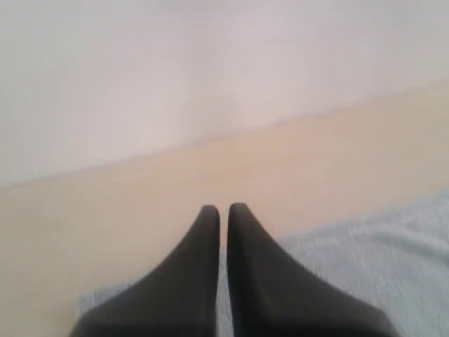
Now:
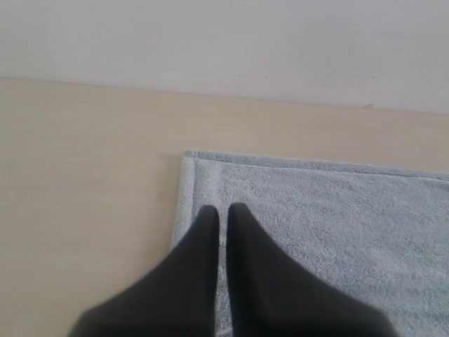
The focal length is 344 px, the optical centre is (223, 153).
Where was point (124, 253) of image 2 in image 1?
out of view
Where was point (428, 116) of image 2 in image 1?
[346, 131]
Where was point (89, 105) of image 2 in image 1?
out of view
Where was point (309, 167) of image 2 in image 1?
hidden
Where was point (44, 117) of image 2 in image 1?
out of view
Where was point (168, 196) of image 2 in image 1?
out of view
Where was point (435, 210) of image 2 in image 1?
[379, 294]
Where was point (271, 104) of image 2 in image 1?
[182, 167]
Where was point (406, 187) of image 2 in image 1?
[344, 265]
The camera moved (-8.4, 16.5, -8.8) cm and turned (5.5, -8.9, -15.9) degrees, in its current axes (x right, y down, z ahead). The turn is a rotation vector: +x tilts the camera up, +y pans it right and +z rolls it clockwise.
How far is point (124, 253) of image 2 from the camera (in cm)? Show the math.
In image 1: out of view, so can't triangulate
Depth ≈ 33.0 cm
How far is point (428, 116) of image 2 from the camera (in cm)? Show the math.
In image 1: (346, 131)
Lens distortion: small
Without the rotation = (346, 131) rotated by (-5.5, 8.9, 15.9) degrees = (407, 208)
Shift in y = 208 - 116 = 92 px
Pixels from centre = 208 - 153 = 55 px
Depth = (focal length × move down - pixels from centre × move ahead) / shift = (344 × 16.5 - 55 × (-8.8)) / 92 = (5676 - (-484)) / 92 = 6160 / 92 = 67.0 cm
